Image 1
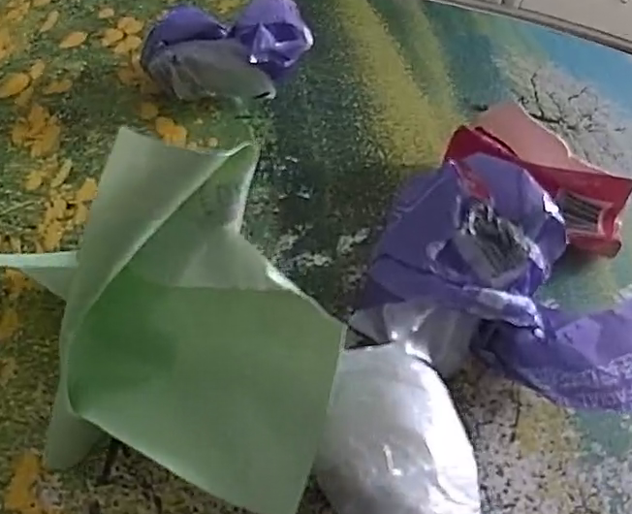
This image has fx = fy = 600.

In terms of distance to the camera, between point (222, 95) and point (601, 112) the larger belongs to point (601, 112).
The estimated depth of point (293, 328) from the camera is 11.4 centimetres.
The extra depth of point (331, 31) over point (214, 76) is 8.1 centimetres.
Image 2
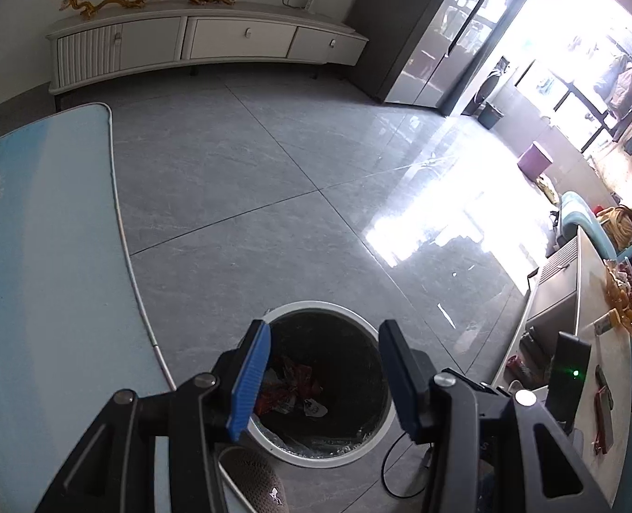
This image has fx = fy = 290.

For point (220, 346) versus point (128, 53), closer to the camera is point (220, 346).
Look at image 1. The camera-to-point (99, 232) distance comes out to 10.2 centimetres.
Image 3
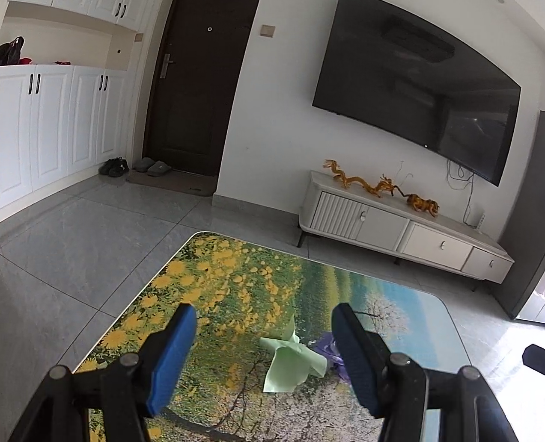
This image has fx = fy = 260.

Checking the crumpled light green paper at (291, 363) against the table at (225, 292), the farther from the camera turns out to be the table.
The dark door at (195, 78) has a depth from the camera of 204.8 centimetres.
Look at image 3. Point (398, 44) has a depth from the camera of 123.1 centimetres.
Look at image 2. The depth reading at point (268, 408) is 44.7 centimetres.
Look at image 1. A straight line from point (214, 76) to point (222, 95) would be 1.2 centimetres long.
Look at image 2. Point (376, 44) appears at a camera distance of 146.3 centimetres.
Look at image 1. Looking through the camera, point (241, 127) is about 22.3 centimetres away.
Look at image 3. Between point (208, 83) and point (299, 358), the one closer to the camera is point (299, 358).
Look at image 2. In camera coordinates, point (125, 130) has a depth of 81.4 centimetres.
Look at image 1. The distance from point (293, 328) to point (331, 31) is 22.2 centimetres.
